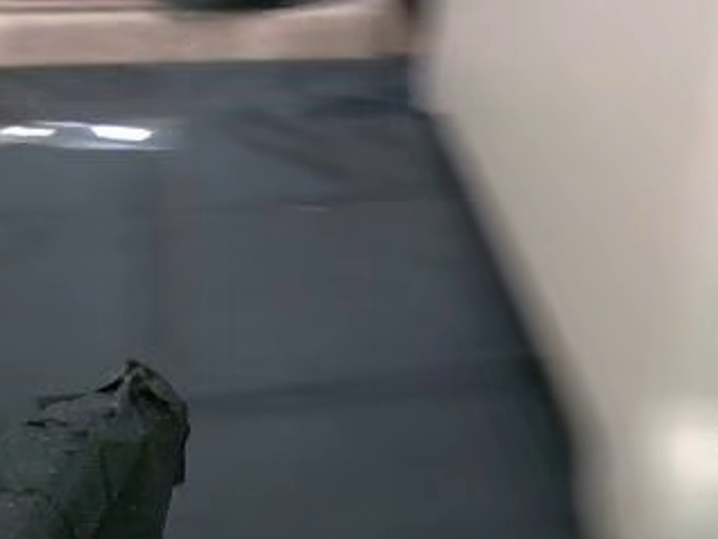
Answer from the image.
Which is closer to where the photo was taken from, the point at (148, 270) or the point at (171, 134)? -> point at (148, 270)
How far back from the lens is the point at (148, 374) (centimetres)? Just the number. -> 10.1
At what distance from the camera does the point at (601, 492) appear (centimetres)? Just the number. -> 26.3
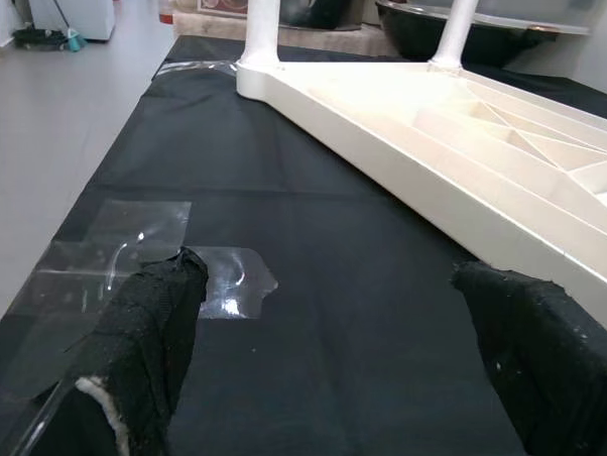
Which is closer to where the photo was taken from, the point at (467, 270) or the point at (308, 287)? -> point at (467, 270)
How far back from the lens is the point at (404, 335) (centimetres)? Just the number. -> 20.9
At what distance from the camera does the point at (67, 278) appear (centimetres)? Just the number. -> 21.4
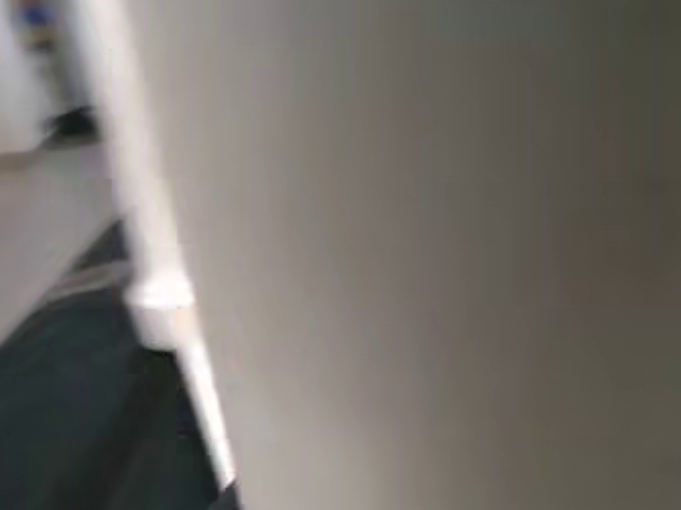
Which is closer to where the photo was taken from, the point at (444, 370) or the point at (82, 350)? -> point at (444, 370)
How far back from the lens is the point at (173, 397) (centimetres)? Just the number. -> 44.7
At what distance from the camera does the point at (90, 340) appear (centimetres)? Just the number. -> 50.9
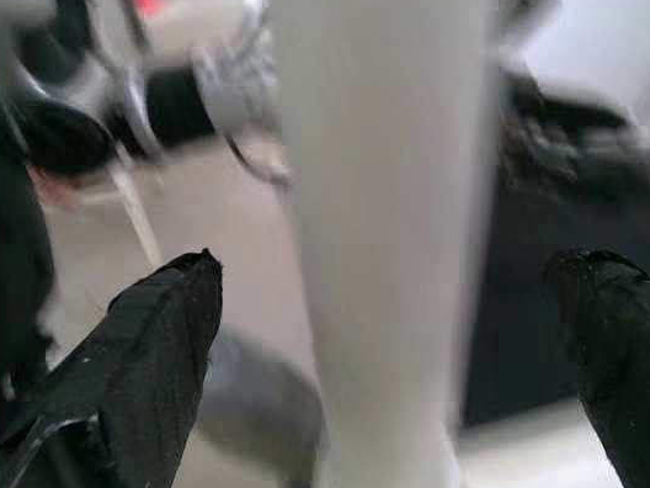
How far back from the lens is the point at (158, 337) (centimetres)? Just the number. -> 7.5
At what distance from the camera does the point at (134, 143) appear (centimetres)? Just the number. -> 33.3
